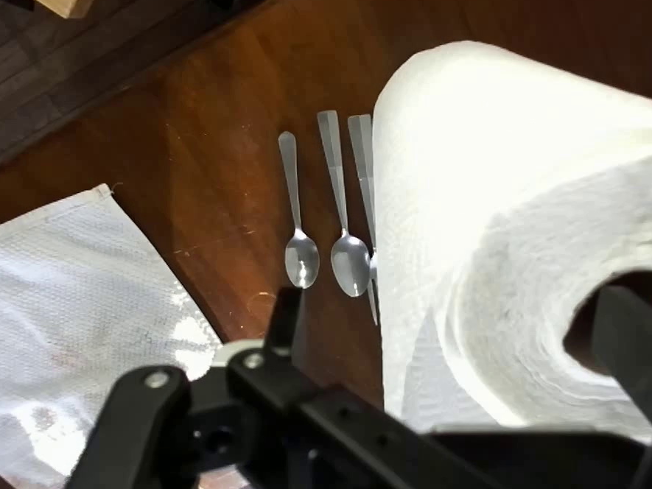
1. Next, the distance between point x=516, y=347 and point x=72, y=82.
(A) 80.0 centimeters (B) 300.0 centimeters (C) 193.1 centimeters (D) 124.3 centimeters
D
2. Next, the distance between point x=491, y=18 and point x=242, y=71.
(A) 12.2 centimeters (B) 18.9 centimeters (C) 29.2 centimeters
B
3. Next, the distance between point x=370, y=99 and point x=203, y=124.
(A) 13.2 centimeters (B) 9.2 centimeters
A
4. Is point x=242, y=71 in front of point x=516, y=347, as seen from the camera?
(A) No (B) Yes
A
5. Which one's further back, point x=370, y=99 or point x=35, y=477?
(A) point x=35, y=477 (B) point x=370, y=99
A
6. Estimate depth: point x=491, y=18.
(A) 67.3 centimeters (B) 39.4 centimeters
B
